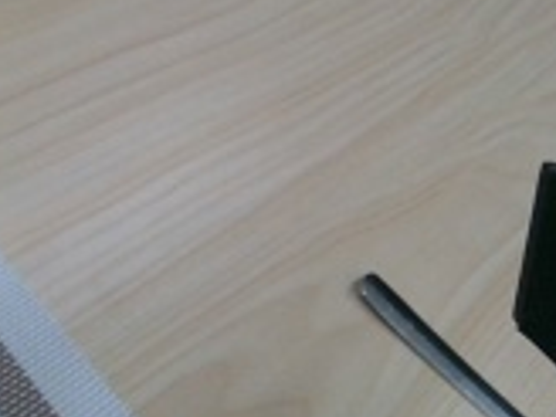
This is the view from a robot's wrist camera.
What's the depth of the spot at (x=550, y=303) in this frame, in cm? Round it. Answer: Estimated at 10 cm.
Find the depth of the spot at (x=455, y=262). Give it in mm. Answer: The camera is 251 mm from the spot at (x=455, y=262).
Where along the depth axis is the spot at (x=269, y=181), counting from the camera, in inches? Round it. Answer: Roughly 10 in from the viewpoint.
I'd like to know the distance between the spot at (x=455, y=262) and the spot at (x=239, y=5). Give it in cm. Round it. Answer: Around 13 cm, point to point.
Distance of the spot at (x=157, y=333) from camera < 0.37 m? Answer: Yes
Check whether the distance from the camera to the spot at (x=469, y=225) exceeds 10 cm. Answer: Yes
